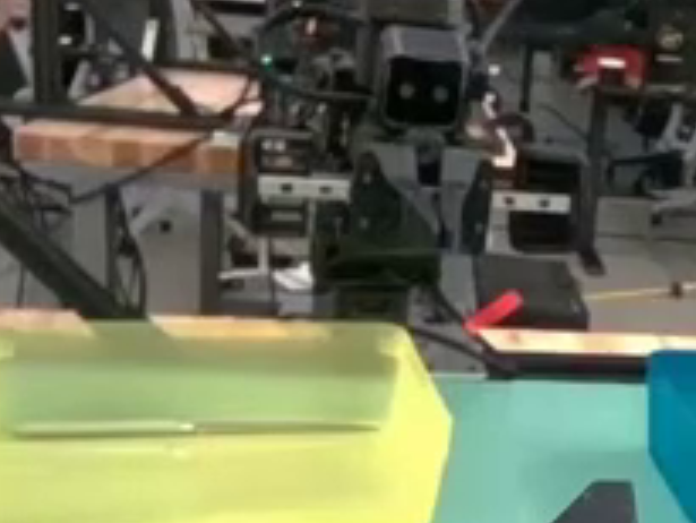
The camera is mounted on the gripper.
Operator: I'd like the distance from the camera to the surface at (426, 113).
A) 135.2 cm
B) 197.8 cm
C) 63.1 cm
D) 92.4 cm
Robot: C) 63.1 cm
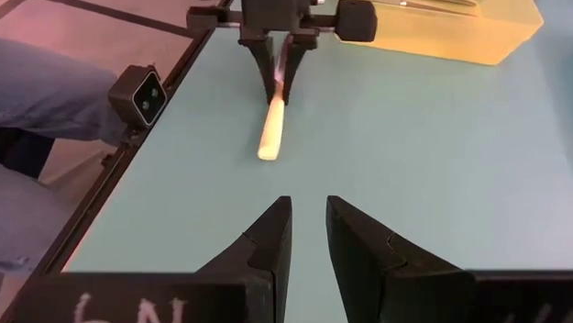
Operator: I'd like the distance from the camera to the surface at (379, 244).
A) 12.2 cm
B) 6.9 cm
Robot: B) 6.9 cm
